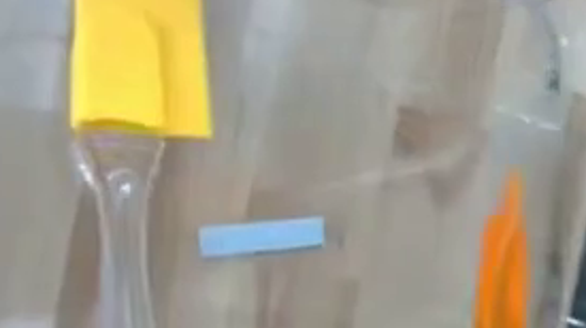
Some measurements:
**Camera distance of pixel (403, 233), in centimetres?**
23.8

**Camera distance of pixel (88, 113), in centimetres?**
17.4

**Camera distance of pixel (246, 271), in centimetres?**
22.0

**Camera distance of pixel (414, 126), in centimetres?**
23.8

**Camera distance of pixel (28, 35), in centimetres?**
19.9

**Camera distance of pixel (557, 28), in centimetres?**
25.9

